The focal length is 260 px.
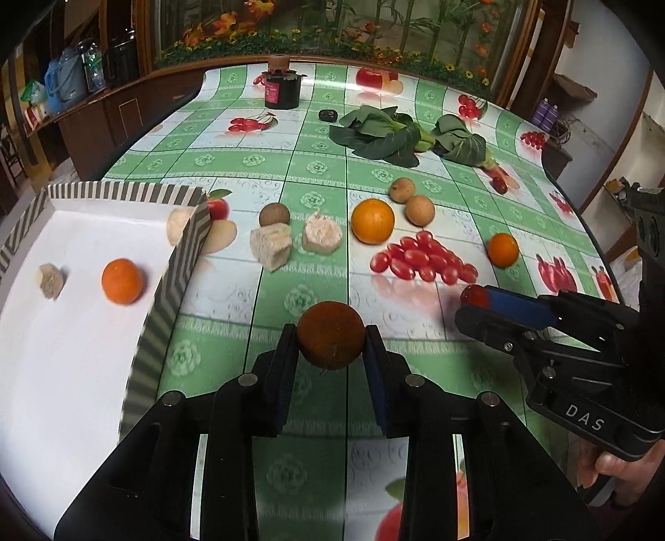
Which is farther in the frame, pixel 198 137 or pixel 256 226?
pixel 198 137

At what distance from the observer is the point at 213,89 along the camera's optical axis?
1.236 ft

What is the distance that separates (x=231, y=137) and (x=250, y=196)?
0.13 m

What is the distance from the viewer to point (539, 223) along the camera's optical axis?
27.1cm

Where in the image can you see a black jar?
[283,89]

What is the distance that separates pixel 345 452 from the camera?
11.0 cm

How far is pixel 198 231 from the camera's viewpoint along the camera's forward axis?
0.514 feet

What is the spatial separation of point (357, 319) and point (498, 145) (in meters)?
0.54

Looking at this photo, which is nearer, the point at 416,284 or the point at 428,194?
the point at 416,284

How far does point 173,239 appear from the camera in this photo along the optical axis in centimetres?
15.0

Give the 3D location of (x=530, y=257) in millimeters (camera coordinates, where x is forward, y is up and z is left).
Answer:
(222, 17, -224)

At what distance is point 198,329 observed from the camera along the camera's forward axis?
0.456ft

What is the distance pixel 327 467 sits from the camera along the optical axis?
104mm

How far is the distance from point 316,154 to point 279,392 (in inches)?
9.81

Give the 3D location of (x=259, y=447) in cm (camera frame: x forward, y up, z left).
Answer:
(10.6, -9.0, 3.6)

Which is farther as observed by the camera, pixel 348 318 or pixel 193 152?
pixel 193 152

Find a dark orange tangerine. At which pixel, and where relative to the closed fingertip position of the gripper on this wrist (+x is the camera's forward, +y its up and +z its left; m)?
[331, 337], offset (-0.028, 0.008, -0.001)

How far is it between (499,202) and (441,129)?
13.3 centimetres

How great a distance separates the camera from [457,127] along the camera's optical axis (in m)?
0.30

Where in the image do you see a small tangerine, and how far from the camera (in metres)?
(123,281), 0.121 metres

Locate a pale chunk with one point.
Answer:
(51, 280)
